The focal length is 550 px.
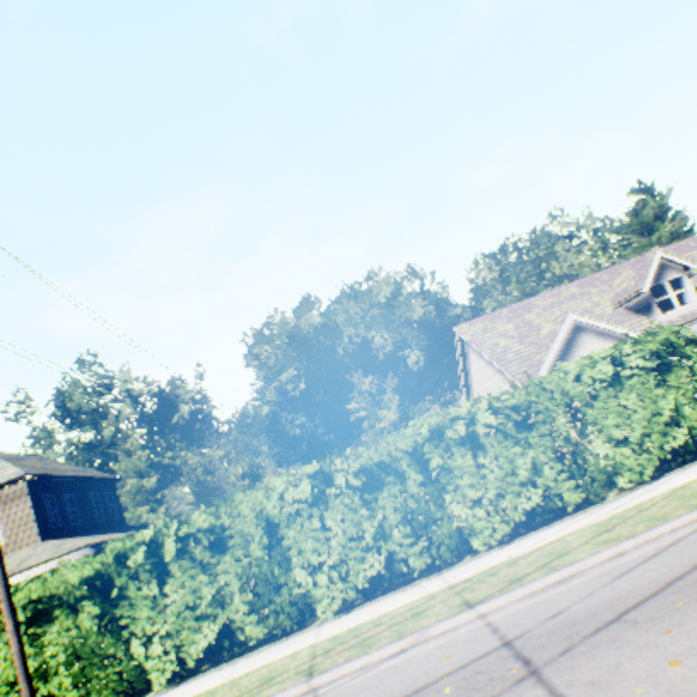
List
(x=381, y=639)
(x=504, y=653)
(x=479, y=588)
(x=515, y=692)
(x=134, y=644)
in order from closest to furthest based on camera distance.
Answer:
(x=515, y=692) → (x=504, y=653) → (x=381, y=639) → (x=479, y=588) → (x=134, y=644)

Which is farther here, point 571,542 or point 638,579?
point 571,542

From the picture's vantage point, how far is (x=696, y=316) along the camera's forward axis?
23771mm

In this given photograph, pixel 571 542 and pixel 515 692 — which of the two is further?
pixel 571 542

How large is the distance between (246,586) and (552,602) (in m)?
6.51

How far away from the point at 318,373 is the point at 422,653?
52274 millimetres

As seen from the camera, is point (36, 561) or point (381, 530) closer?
point (381, 530)

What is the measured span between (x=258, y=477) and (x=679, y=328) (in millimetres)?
43944

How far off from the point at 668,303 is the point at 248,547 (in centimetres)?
3082

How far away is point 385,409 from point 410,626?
2685 cm

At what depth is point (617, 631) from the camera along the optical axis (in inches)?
238

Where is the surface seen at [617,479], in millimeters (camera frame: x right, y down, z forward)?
(6157, 3021, 12521)

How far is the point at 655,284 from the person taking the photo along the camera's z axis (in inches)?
966

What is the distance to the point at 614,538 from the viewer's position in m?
9.09

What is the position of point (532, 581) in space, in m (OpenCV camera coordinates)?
(2.88, 3.69, 8.57)

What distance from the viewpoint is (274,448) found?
207 feet

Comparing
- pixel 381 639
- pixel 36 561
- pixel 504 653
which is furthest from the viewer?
pixel 36 561

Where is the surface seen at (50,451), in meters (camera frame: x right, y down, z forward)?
(-42.18, 14.80, 76.87)

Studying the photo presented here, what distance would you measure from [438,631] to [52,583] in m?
8.06

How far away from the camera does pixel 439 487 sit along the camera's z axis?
40.9 feet

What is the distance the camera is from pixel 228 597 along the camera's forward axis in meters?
11.5

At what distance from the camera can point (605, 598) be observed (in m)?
7.08

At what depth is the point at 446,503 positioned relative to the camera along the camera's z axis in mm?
12263
